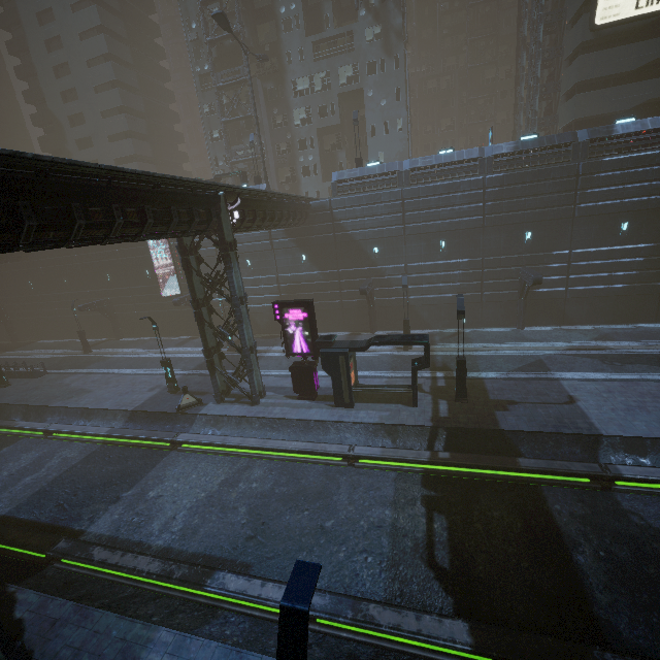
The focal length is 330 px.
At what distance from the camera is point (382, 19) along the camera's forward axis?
34.6 m

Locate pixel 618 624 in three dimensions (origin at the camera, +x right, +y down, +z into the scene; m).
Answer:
(7.59, 7.76, 8.70)

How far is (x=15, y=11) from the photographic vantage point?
44.6m

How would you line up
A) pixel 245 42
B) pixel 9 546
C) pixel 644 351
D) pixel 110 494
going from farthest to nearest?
pixel 245 42, pixel 644 351, pixel 110 494, pixel 9 546

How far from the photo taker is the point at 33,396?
997 inches

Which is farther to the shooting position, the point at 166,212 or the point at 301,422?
the point at 301,422

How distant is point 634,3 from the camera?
27375 mm

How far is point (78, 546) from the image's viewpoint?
39.9 ft

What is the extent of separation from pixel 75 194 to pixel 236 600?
42.6ft

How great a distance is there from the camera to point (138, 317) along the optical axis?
37.5 m

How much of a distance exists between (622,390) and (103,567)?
24.0m

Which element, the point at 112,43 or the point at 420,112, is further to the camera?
the point at 420,112

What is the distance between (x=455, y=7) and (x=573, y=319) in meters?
55.7

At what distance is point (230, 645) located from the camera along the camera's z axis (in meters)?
8.65

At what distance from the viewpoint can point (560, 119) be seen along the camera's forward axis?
34062 millimetres

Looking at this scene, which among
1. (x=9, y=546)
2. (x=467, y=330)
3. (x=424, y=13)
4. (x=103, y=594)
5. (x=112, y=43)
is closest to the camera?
(x=103, y=594)

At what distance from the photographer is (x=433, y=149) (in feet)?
188

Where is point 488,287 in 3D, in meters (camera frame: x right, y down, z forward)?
(12.89, -3.49, 26.88)

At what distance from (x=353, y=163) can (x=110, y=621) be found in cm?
4687

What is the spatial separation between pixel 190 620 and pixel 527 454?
14.0m

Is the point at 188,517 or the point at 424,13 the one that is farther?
the point at 424,13

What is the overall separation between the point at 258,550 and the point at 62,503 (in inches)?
413

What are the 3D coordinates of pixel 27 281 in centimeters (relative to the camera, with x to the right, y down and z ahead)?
(-3723, -603, 4059)
